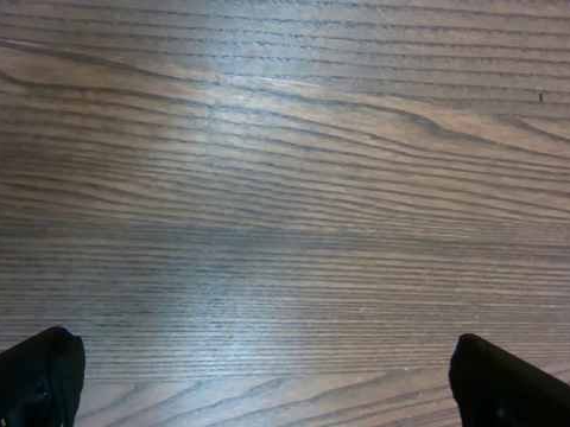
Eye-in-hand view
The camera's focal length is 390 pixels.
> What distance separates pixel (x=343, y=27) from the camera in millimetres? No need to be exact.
179 mm
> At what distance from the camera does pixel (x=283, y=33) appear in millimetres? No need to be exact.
172 mm
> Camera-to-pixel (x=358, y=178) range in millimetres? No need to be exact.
203 mm
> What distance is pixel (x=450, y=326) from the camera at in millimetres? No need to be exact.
252 mm
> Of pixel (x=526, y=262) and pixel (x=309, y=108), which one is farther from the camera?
pixel (x=526, y=262)
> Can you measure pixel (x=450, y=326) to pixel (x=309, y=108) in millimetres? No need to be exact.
169 mm
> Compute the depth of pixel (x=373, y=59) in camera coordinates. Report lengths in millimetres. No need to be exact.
187 mm
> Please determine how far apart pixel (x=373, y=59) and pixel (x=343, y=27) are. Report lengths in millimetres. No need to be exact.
21 mm
